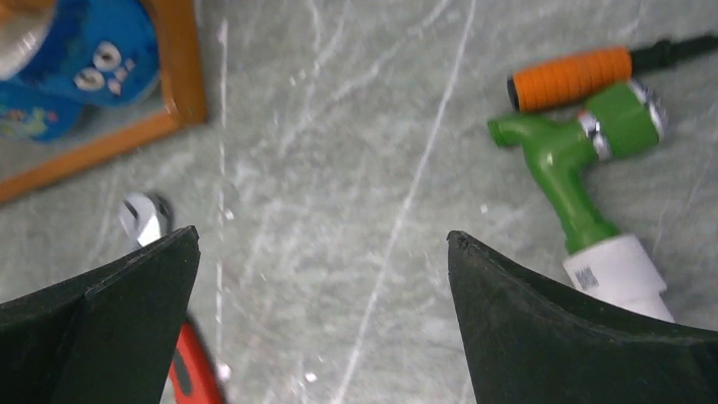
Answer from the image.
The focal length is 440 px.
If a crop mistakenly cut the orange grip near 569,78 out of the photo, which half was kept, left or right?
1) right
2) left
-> 2)
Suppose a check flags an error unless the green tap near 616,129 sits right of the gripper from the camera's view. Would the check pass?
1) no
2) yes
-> 2)
